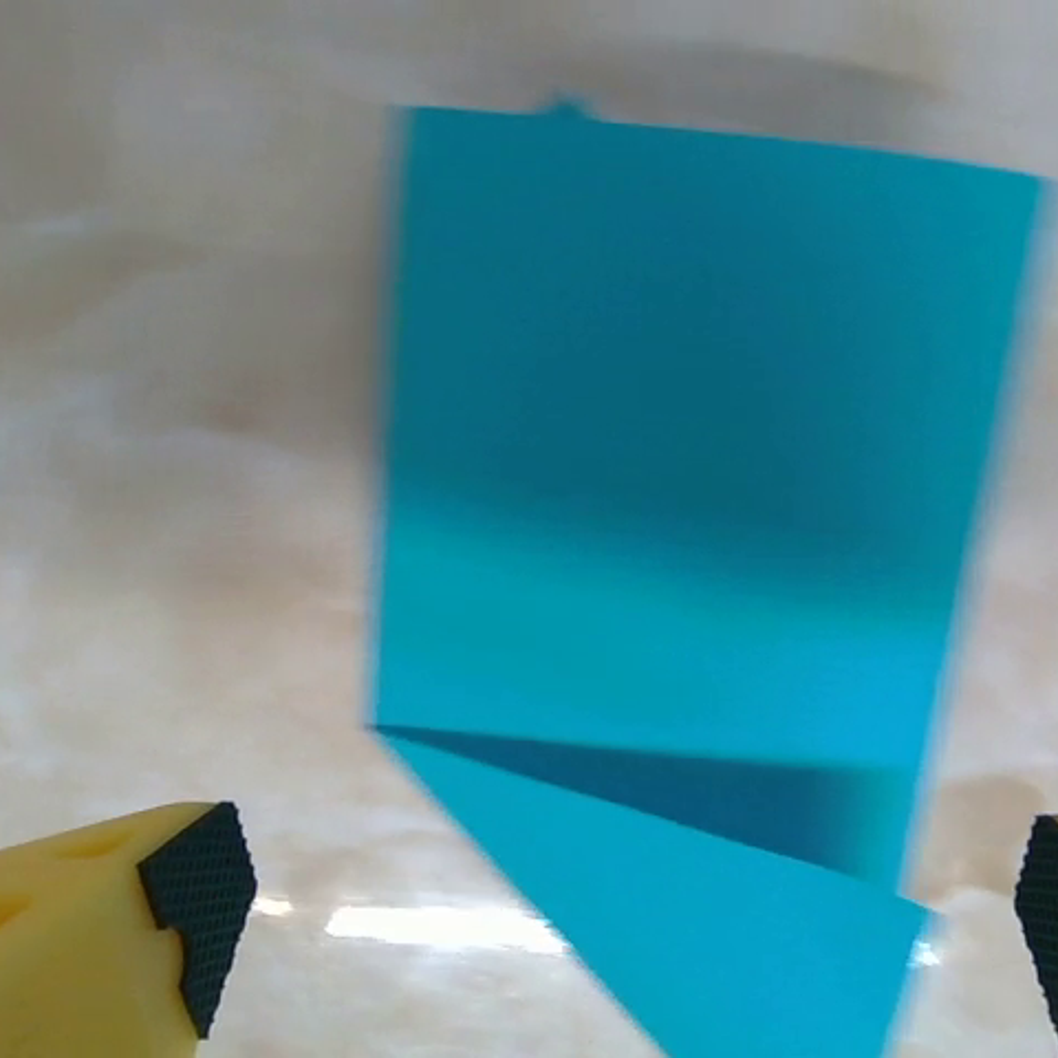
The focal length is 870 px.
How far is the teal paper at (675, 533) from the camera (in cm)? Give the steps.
Physical size ≈ 15.7 cm
Edges: (615, 993), (728, 134)
Size in the image = √((728 − 615)² + (993 − 134)²) = 866 px
Depth = focal length × physical size / size in the image = 870 × 15.7 / 866 = 15.8 cm
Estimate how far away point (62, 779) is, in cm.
14.5
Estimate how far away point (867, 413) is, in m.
0.157
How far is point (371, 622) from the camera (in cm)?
14.9
